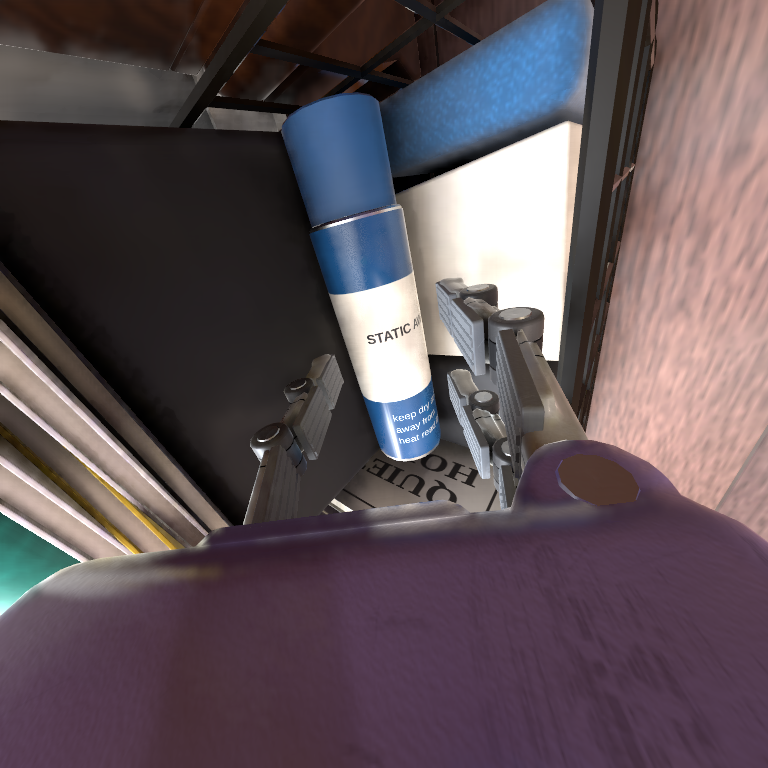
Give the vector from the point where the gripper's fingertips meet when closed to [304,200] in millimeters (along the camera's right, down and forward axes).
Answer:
(-46, -94, 1)

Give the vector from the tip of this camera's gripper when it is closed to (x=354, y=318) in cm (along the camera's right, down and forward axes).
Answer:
(-2.1, -3.4, 1.8)

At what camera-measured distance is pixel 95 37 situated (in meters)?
0.123

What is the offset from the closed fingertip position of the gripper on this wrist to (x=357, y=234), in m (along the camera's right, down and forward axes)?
(-0.017, -0.071, -0.008)

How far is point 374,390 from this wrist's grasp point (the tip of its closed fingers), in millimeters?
47

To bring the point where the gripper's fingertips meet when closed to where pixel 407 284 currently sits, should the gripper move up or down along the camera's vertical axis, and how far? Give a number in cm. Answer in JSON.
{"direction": "up", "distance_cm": 5.3}

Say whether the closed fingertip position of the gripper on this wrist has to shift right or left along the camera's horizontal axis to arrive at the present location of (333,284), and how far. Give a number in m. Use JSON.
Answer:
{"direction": "left", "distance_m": 0.033}

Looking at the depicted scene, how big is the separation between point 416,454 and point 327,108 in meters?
0.209

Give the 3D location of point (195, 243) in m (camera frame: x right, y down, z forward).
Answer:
(-0.087, -0.065, 0.126)

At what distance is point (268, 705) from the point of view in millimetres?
21

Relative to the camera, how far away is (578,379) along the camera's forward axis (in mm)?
86

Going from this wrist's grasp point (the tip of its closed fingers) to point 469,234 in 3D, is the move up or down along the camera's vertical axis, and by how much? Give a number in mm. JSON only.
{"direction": "up", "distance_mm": 78}

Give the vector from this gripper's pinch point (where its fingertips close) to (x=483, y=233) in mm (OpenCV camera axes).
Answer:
(51, -76, 1)

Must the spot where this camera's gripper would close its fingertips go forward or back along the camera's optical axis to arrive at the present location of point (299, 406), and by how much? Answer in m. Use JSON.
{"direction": "back", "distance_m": 0.028}

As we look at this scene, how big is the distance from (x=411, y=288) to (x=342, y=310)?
4.4 centimetres

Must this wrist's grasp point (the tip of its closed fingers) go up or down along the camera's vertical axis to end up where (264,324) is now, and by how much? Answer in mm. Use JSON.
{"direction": "up", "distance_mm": 28}

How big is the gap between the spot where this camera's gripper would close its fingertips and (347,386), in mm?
75

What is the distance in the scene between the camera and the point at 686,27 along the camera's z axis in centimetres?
15.1

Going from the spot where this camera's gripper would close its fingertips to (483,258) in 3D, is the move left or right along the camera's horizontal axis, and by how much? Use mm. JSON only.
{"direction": "right", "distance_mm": 53}

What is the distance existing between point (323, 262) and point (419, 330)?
2.84 inches
